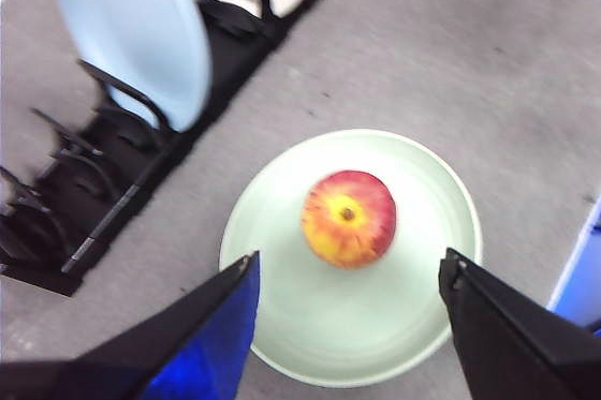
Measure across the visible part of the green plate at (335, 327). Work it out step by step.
Physical size ≈ 20.0 cm
Edge pixels: (309, 141), (400, 372)
Size in pixels = √((400 − 309)² + (372 − 141)²) = 248 px
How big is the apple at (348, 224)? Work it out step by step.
Physical size ≈ 6.8 cm
Edge pixels: (348, 171), (348, 267)
Size in pixels = 267 − 171 = 96 px
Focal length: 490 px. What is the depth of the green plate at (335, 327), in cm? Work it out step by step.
Distance from the camera = focal length × physical size ÷ size in pixels = 490 × 20.0 ÷ 248 = 39.5 cm
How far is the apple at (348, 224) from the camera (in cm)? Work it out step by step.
Distance from the camera = focal length × physical size ÷ size in pixels = 490 × 6.8 ÷ 96 = 34.7 cm
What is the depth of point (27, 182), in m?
0.513
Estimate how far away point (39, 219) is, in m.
0.446
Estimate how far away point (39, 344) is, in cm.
41.8
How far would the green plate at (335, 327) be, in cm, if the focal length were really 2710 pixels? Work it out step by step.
Distance from the camera = focal length × physical size ÷ size in pixels = 2710 × 20.0 ÷ 248 = 218.5 cm
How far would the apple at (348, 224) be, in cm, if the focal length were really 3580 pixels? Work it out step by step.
Distance from the camera = focal length × physical size ÷ size in pixels = 3580 × 6.8 ÷ 96 = 253.6 cm
